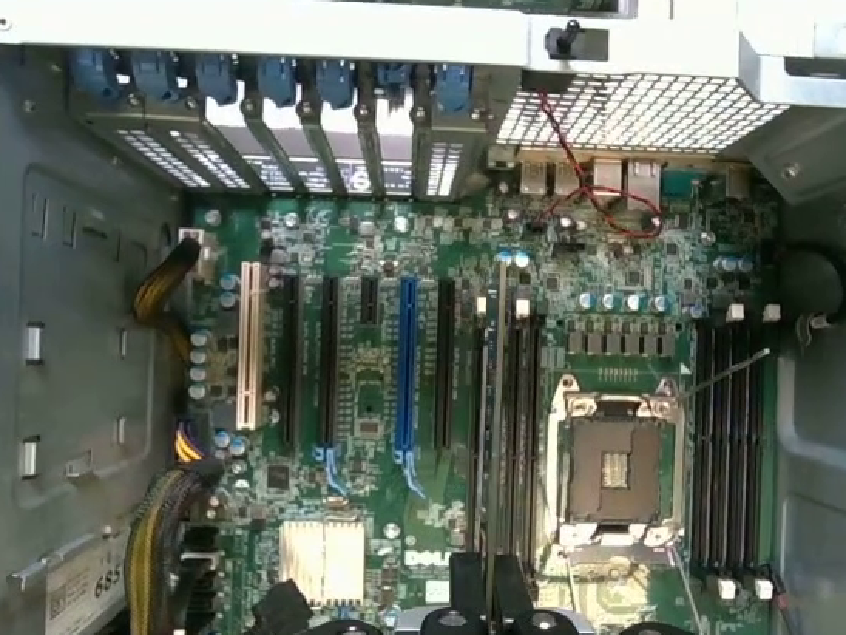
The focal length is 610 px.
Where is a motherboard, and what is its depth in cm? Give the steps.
Position in the image: (456, 427)
Edge pixels: (188, 403), (771, 412)
Size in pixels = sqrt((771 - 188)^2 + (412 - 403)^2) = 583 px
Real size ≈ 32.1 cm
Distance from the camera = focal length * real size / size in pixels = 610 * 32.1 / 583 = 33.6 cm
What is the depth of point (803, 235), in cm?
31.9
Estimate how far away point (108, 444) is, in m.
0.25
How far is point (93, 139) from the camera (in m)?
0.23
